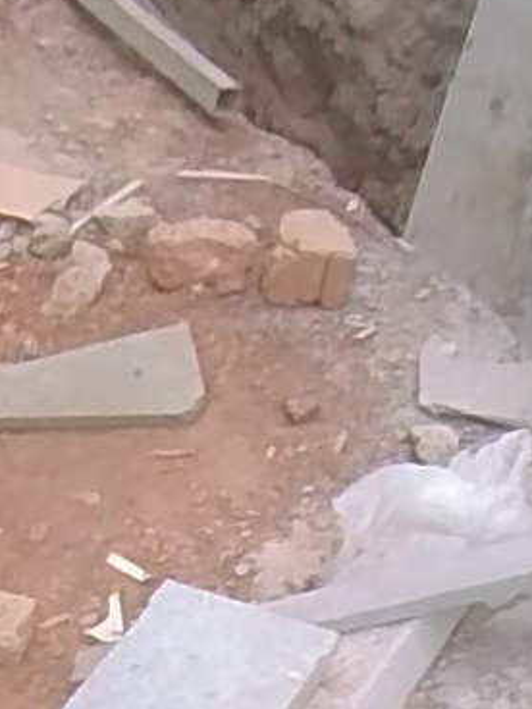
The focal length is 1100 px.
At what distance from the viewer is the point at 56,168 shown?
1334 mm

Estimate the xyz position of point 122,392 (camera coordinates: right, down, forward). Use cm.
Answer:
(-12.8, 3.4, 97.8)

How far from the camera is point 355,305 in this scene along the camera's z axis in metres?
1.103

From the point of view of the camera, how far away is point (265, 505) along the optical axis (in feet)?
2.898

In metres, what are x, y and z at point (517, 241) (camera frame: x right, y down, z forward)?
(0.403, -0.175, 1.861)

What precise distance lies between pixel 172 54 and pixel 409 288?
57.1 centimetres

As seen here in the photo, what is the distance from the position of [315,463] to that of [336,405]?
0.274ft

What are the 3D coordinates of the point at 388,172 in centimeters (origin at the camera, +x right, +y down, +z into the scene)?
(24.1, -35.5, 230.4)

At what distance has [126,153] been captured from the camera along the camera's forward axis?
1387 millimetres

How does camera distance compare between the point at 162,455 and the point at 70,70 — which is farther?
the point at 70,70

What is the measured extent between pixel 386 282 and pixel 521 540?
1.513ft

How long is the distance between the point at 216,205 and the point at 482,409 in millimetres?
440

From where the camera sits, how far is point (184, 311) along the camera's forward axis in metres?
1.087

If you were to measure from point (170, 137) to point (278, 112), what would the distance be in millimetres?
1232

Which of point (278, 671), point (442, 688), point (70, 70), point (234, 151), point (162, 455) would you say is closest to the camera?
point (278, 671)

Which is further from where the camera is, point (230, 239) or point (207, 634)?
point (230, 239)

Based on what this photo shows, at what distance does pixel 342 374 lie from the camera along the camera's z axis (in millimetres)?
1025

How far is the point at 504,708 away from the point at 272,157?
85.5 cm

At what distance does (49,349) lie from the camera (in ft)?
3.378

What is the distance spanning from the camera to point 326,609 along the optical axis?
0.697 m

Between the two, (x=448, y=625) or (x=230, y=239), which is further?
(x=230, y=239)

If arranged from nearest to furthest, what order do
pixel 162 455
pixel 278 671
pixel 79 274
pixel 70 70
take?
pixel 278 671 → pixel 162 455 → pixel 79 274 → pixel 70 70

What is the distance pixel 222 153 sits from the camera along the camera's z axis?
1.391 meters
